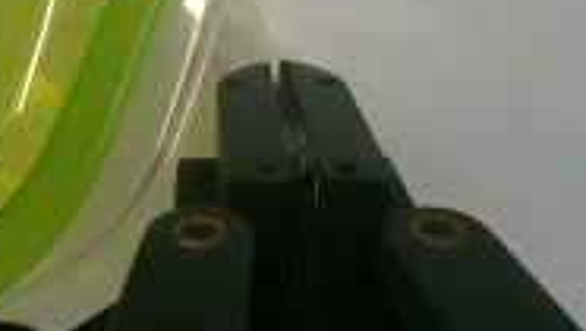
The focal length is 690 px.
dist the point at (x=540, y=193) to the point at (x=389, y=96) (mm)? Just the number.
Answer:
31
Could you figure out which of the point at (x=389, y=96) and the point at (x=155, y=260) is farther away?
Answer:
point at (x=389, y=96)
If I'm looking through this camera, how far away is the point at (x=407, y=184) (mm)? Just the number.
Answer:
126
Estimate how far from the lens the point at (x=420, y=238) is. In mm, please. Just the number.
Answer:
74
